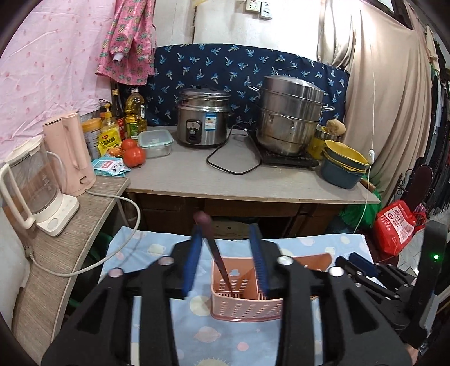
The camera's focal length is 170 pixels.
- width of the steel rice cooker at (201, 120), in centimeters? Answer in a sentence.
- The estimated width of the steel rice cooker at (201, 120) is 22 centimetres.
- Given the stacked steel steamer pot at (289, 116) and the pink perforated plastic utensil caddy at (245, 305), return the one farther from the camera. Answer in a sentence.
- Between the stacked steel steamer pot at (289, 116) and the pink perforated plastic utensil caddy at (245, 305), the greater distance from the camera belongs to the stacked steel steamer pot.
